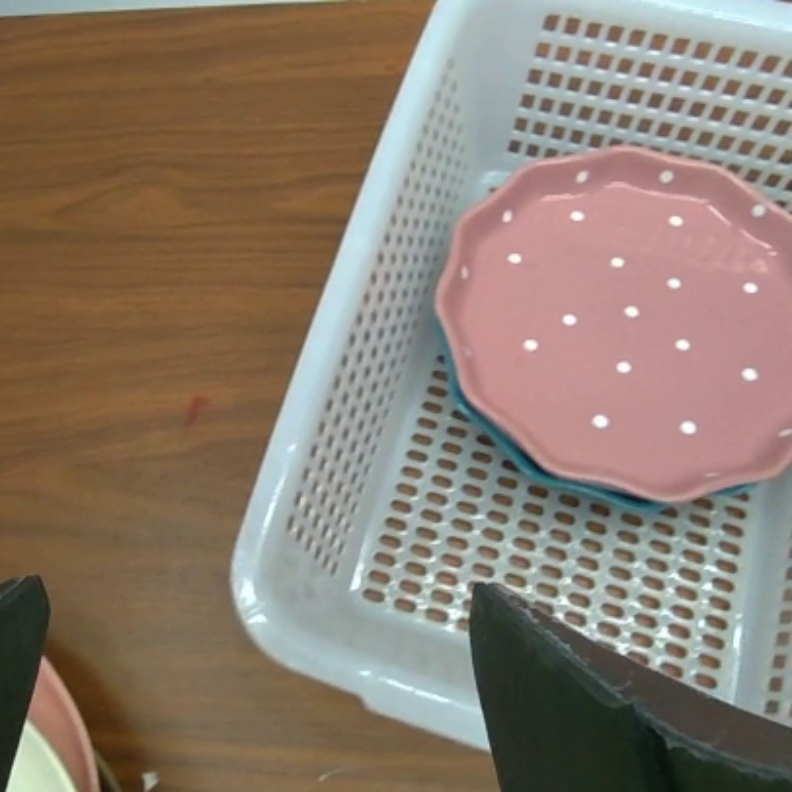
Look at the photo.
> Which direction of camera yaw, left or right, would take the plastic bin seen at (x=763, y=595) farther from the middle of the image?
Left
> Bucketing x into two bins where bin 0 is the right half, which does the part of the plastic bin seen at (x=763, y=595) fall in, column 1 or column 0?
Column 0
